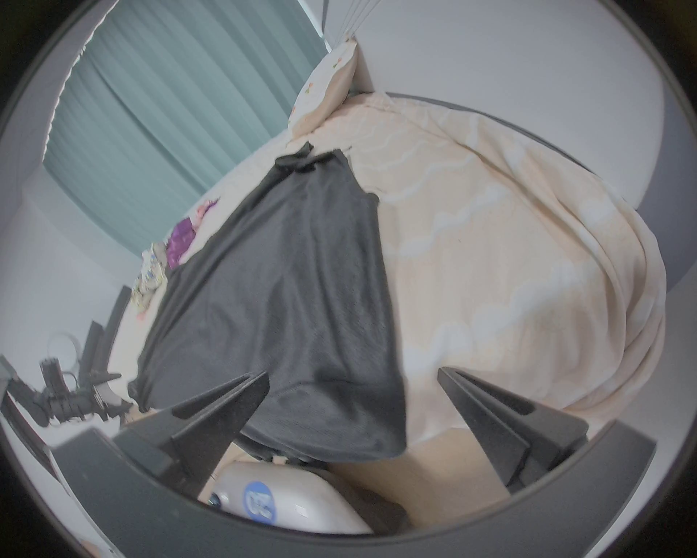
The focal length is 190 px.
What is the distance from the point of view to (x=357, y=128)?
1.207ft

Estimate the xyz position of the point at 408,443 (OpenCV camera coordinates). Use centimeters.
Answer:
(3.4, 9.1, 8.2)

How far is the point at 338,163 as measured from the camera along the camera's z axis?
0.259m

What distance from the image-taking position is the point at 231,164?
1.349m

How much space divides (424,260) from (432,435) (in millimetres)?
108

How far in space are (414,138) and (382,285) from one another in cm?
24.7

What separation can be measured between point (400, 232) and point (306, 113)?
2.100ft

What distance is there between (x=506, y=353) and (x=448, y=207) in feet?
0.359

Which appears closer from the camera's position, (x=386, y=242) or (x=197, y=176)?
(x=386, y=242)

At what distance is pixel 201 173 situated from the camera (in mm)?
1320

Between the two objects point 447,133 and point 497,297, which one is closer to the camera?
point 497,297

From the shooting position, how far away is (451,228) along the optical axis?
12.2cm

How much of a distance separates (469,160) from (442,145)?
5.9 cm

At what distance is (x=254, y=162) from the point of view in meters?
0.708

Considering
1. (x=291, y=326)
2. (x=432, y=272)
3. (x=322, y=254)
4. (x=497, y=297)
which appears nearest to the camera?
(x=497, y=297)

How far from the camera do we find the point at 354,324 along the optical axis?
0.113 metres

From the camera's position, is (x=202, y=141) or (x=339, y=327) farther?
(x=202, y=141)

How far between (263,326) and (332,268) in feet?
0.259

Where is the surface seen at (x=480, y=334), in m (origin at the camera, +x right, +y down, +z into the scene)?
(0.071, 0.029, 0.086)

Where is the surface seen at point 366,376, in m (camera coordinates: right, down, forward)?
(0.011, 0.054, 0.097)

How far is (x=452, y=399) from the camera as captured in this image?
0.234 ft

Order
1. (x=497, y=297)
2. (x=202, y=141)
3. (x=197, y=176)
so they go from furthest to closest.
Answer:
(x=197, y=176) > (x=202, y=141) > (x=497, y=297)

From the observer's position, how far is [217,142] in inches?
45.69
